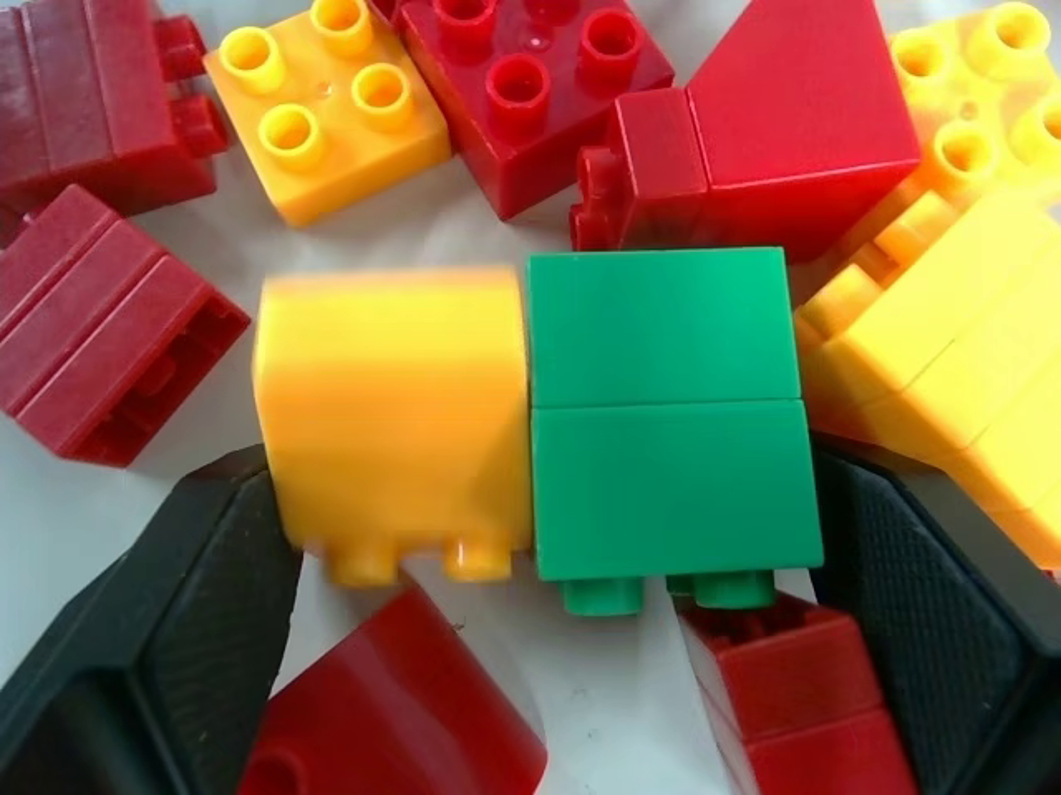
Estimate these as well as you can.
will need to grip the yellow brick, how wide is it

3.1 cm

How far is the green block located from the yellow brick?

3.3 cm

